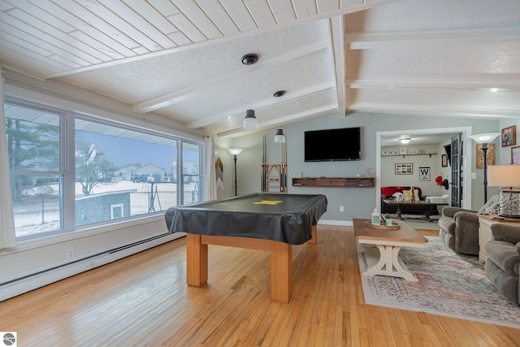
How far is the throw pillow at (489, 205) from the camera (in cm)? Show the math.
Opposite edges: (498, 194), (480, 214)
Real size ≈ 35.9 cm
Apparent size = √((498 - 480)² + (214 - 194)²) = 27 px
Focal length ≈ 240 px
Depth = focal length · real size / apparent size = 240 · 35.9 / 27 = 319.1 cm
